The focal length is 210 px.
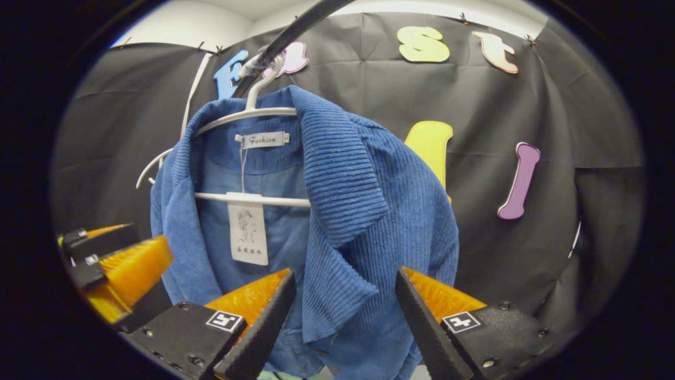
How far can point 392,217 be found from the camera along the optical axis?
15.0cm

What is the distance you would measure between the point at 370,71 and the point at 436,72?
0.779 ft

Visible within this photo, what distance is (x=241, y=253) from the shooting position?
19.8 cm

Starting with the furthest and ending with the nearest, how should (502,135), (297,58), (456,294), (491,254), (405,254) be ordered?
(297,58), (491,254), (502,135), (405,254), (456,294)

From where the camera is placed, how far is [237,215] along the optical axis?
0.630 feet

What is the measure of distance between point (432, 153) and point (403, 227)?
46.8 centimetres

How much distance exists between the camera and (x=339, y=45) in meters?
0.613

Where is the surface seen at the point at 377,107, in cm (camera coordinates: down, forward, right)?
(-29.9, 58.1, 12.6)

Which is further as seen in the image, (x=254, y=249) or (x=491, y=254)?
(x=491, y=254)

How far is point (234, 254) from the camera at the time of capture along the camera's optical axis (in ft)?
0.656

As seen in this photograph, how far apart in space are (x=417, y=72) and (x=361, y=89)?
0.219 metres

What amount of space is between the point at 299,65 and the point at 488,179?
0.837 metres

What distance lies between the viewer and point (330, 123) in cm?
13.8

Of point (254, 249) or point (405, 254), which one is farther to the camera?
point (254, 249)

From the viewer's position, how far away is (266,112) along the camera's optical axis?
0.559ft

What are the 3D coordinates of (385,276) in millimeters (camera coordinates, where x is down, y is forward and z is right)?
(78, 142, 37)

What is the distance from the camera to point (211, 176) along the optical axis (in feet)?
0.661
